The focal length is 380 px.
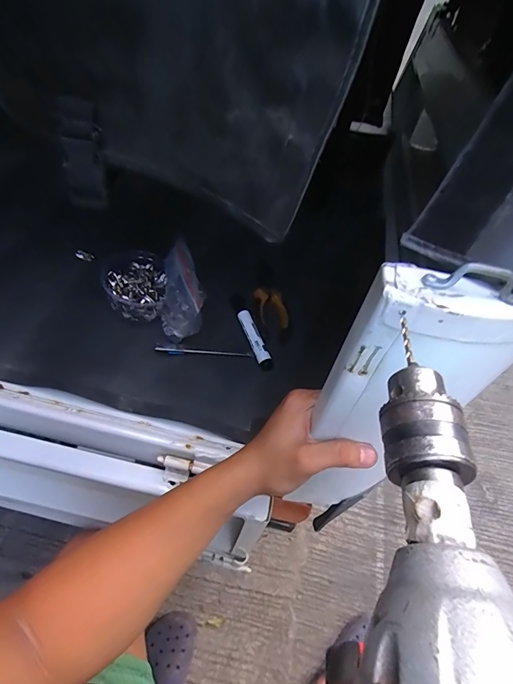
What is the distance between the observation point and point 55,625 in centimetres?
29.5

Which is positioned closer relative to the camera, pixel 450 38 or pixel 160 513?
pixel 160 513

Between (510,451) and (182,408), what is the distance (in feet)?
4.176

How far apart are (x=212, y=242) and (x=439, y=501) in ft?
1.715

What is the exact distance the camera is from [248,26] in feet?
0.751

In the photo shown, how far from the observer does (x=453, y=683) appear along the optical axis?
9.0cm

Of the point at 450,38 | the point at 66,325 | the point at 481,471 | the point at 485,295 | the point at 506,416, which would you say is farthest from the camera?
the point at 506,416

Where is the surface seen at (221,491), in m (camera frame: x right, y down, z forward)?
(-0.032, 0.136, 0.344)

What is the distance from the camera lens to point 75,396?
0.429m

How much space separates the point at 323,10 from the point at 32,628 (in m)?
0.457

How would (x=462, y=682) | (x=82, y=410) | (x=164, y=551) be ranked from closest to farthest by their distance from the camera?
(x=462, y=682)
(x=164, y=551)
(x=82, y=410)

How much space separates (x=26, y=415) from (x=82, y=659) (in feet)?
0.799

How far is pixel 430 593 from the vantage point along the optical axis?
0.353 ft

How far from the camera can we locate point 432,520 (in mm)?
126

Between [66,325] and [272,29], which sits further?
[66,325]

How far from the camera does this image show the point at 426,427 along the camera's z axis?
0.142 metres

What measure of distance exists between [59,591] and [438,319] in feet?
1.157

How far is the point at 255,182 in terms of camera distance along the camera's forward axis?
0.851 ft

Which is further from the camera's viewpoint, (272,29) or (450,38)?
(450,38)

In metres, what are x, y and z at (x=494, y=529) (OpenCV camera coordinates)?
(0.683, 0.538, 1.083)

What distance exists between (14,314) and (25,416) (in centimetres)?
14.3

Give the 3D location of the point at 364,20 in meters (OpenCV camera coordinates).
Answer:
(0.055, -0.162, 0.191)

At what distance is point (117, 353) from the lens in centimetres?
45.7
